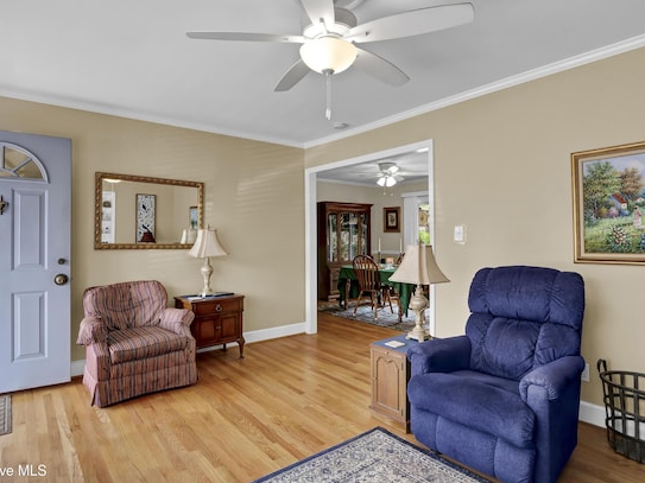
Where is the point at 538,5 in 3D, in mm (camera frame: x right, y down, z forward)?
(1170, -1279, 2136)

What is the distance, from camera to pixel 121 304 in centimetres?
358

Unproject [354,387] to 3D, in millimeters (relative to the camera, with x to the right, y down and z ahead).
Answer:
(272, 1243, 3351)

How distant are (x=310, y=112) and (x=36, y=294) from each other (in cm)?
294

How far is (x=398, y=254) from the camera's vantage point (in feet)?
28.1

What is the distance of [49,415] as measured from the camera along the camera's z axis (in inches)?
109

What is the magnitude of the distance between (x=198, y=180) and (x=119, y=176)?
0.81m

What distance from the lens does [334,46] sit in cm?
186

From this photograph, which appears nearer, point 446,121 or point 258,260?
point 446,121

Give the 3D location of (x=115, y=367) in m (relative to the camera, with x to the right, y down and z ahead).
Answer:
(-1.57, 0.96, 2.97)

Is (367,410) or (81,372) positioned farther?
(81,372)

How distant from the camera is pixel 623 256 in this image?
259 centimetres

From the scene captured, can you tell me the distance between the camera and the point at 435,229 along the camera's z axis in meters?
3.68

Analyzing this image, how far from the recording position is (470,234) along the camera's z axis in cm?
339

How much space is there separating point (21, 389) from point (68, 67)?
2607 millimetres

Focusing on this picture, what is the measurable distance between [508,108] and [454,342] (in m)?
1.93

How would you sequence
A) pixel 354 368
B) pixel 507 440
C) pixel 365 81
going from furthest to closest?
pixel 354 368
pixel 365 81
pixel 507 440

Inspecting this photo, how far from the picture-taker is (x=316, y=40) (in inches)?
73.9

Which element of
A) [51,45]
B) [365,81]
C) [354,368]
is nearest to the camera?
[51,45]

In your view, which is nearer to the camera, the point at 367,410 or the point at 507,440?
the point at 507,440

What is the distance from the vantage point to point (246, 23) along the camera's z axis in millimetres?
2288

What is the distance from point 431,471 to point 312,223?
11.7 feet

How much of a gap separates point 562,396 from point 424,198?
21.7ft
